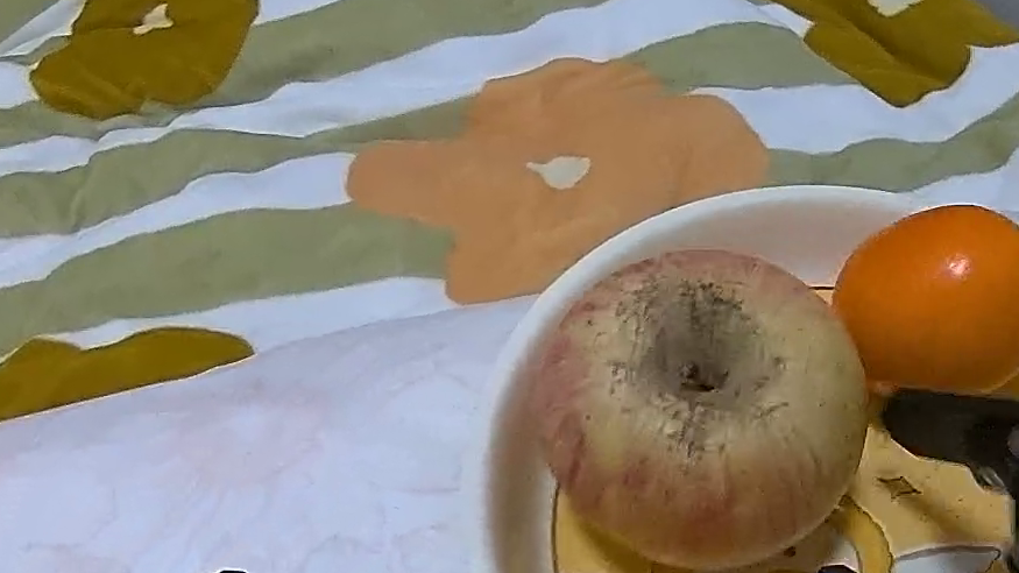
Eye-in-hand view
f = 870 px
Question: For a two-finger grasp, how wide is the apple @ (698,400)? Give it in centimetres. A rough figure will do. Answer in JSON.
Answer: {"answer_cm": 7}

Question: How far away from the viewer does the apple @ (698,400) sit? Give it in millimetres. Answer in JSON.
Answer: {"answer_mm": 168}

